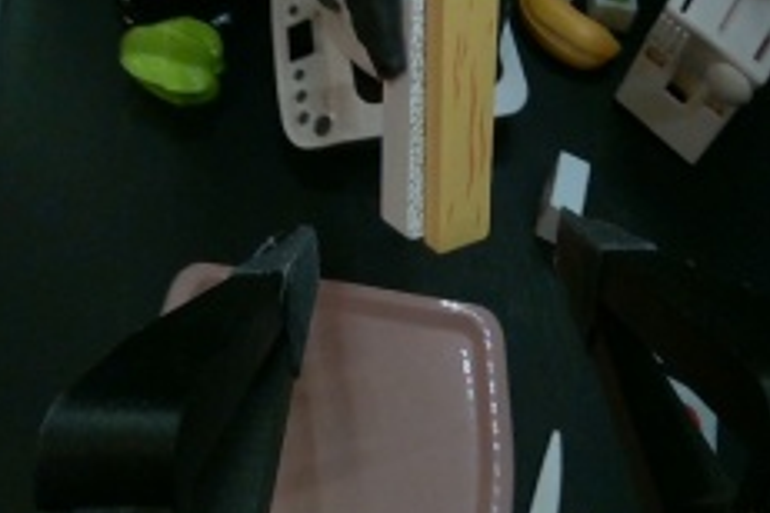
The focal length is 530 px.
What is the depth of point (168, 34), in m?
0.393
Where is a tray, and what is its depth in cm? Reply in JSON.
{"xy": [351, 424], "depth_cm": 33.2}
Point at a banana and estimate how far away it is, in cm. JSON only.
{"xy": [578, 24], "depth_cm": 44.5}
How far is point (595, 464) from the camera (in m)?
0.326
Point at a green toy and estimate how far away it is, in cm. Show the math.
Pixel: (175, 58)
Edge pixels: (121, 61), (225, 61)
Apparent size = 225 - 121 = 104 px
Physical size: about 7.4 cm
Depth = focal length * physical size / apparent size = 530 * 7.4 / 104 = 37.7 cm
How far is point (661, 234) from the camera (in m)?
0.395
